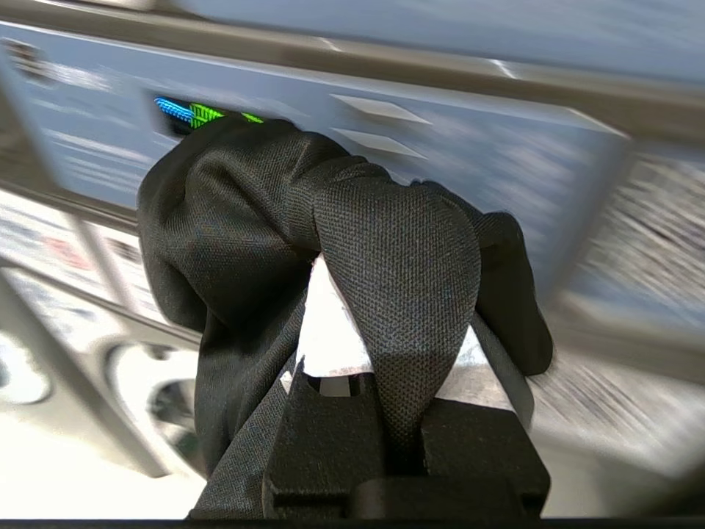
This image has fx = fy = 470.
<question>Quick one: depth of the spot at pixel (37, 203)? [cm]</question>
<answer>Around 31.5 centimetres</answer>
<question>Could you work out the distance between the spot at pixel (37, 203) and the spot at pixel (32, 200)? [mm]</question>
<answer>Around 4 millimetres</answer>
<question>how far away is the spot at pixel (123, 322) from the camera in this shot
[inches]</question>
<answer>Around 16.6 inches</answer>
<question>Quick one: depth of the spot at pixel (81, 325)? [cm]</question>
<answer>Around 47.4 centimetres</answer>
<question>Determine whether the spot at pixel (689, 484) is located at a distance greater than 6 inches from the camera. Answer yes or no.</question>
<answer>Yes</answer>
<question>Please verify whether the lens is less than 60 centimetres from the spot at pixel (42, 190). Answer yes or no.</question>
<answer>Yes</answer>
